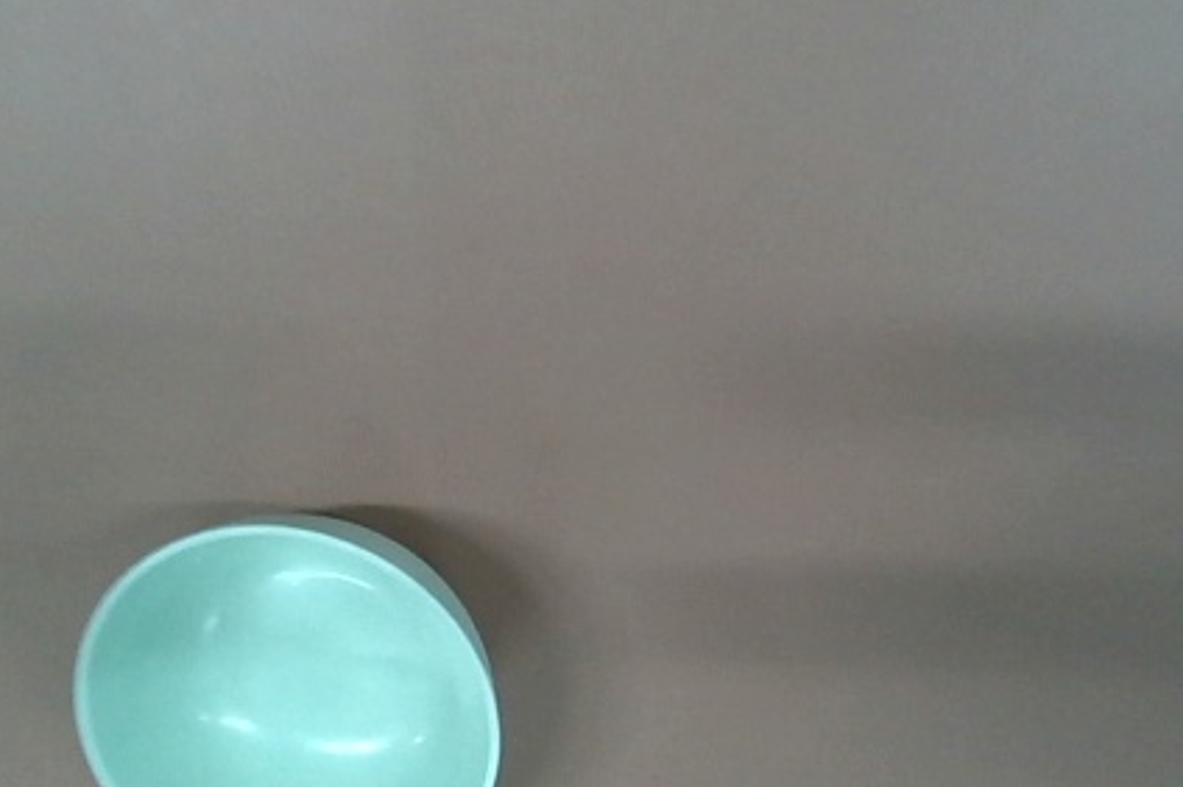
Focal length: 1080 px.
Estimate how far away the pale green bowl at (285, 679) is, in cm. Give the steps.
True size ≈ 13.1 cm
Opposite edges: (89, 752), (489, 677)
Apparent size = √((489 − 89)² + (752 − 677)²) = 407 px
Depth = focal length × true size ÷ apparent size = 1080 × 13.1 ÷ 407 = 34.8 cm
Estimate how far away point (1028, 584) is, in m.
0.361
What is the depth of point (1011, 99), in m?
0.320
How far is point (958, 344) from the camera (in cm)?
34.1
